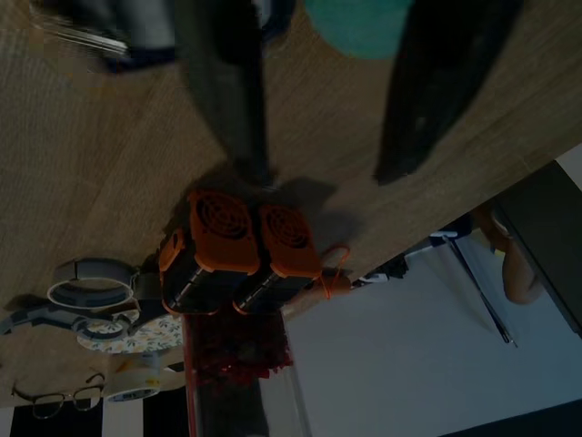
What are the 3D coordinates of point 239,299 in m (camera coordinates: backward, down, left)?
(-0.374, 0.076, 0.053)

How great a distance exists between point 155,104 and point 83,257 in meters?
0.21

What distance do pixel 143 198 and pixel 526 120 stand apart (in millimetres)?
367

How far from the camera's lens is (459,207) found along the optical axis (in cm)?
46.8

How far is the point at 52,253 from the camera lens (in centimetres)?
34.9

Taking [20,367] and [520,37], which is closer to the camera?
[520,37]

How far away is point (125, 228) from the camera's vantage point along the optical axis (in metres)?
0.34

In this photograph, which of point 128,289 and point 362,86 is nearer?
point 362,86

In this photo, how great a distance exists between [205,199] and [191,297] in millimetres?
89

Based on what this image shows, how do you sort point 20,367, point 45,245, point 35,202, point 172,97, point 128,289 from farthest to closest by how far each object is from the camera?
1. point 20,367
2. point 128,289
3. point 45,245
4. point 35,202
5. point 172,97

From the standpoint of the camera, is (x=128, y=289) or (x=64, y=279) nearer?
(x=64, y=279)

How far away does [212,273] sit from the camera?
29.4 cm

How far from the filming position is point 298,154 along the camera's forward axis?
314 millimetres

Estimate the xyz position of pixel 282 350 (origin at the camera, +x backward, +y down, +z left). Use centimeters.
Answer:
(-42.2, 14.5, 1.0)

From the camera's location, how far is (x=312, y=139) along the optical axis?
0.30 m

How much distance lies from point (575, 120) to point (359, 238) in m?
0.26

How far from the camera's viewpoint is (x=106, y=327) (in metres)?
0.48

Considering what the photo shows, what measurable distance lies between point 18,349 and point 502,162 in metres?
0.69

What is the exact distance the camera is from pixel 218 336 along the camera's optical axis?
0.41m

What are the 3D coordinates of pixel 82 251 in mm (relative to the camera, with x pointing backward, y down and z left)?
(-359, 25, 209)

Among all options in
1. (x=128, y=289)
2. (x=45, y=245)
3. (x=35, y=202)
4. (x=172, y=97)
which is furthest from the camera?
(x=128, y=289)

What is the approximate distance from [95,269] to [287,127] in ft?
0.83

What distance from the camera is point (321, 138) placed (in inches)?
11.96
